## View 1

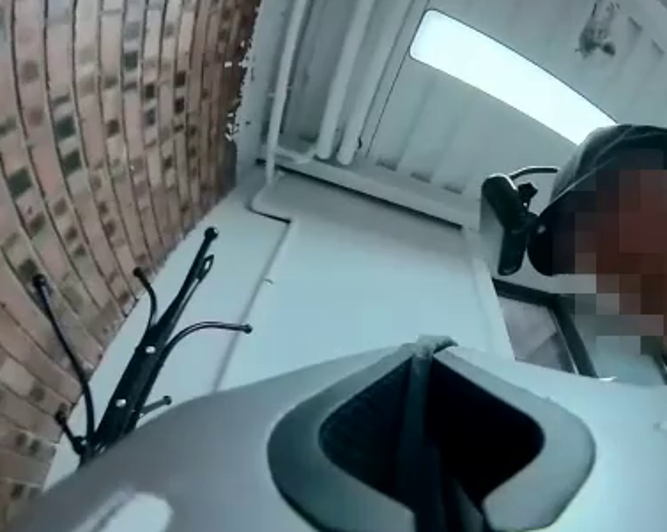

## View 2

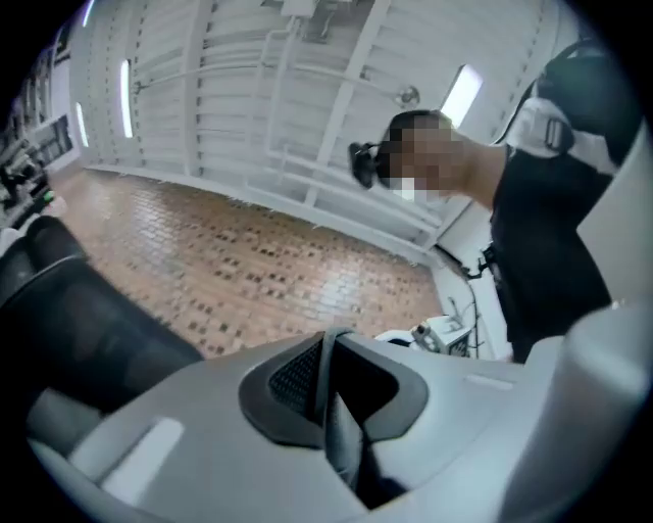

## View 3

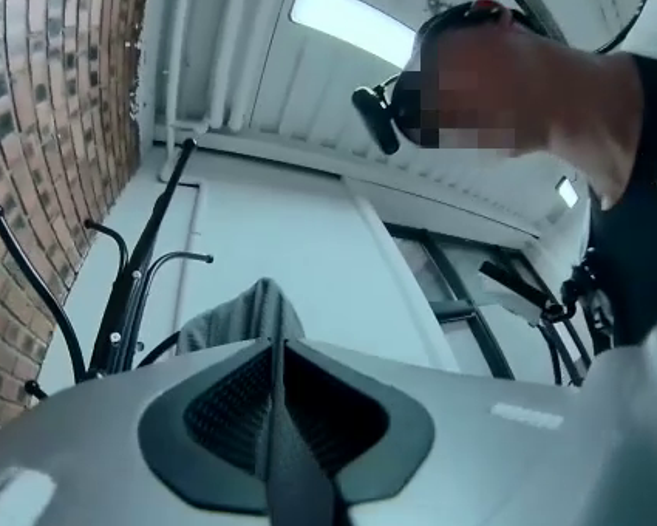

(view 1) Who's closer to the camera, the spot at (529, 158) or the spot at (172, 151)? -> Going with the spot at (172, 151).
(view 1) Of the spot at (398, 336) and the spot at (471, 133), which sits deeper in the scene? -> The spot at (471, 133) is farther.
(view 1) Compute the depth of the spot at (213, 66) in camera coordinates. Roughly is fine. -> I'd estimate 0.7m.
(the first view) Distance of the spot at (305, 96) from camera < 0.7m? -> No.
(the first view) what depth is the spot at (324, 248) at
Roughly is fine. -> Looks like 1.2m.
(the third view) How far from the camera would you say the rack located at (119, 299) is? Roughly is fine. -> The rack located at (119, 299) sits about 0.2m away.
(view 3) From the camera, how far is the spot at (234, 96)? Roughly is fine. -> Somewhere near 1.0m.
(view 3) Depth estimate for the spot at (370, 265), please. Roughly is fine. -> Close to 1.2m.
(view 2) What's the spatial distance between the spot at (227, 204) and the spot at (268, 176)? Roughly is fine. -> roughly 0.6m
